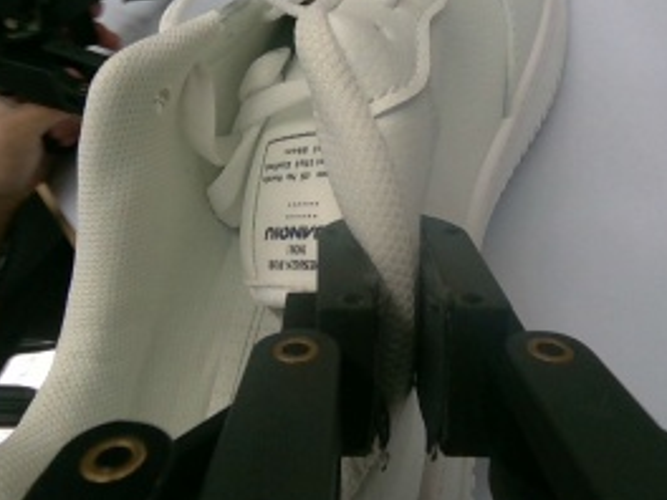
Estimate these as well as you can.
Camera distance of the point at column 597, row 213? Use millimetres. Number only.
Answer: 179
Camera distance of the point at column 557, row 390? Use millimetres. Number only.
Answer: 63
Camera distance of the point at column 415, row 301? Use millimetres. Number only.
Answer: 96
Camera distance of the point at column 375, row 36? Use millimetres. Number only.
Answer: 130
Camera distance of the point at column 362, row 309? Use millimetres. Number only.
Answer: 79
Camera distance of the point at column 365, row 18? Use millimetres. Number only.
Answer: 136
